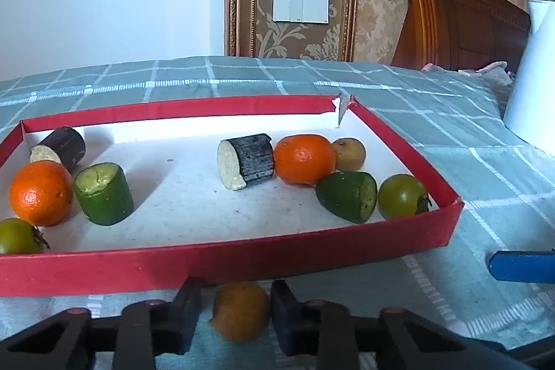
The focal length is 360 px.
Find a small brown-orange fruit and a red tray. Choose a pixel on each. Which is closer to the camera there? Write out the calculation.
Small brown-orange fruit: at (239, 318), depth ≈ 13.6 cm
Red tray: at (198, 266), depth ≈ 16.1 cm
Comparison: 13.6 < 16.1
Answer: small brown-orange fruit
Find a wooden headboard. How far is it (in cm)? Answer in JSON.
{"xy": [459, 24], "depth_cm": 100.6}
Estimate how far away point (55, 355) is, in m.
0.068
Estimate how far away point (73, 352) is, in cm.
7.1
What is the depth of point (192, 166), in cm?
27.4
